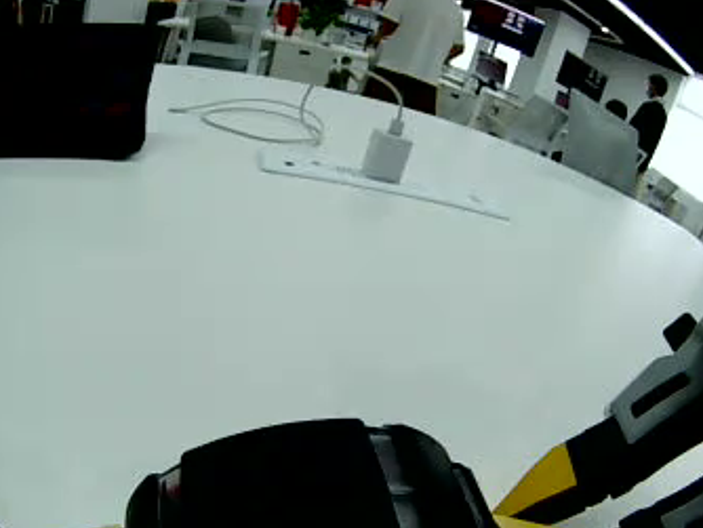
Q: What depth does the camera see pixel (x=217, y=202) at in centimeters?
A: approx. 33.3 cm
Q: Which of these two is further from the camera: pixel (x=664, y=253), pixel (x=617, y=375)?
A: pixel (x=664, y=253)
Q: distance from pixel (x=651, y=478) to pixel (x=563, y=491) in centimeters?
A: approx. 13.4 cm
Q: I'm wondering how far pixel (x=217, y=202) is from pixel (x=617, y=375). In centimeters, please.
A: approx. 33.6 cm
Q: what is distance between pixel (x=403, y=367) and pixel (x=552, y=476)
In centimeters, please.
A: approx. 10.3 cm
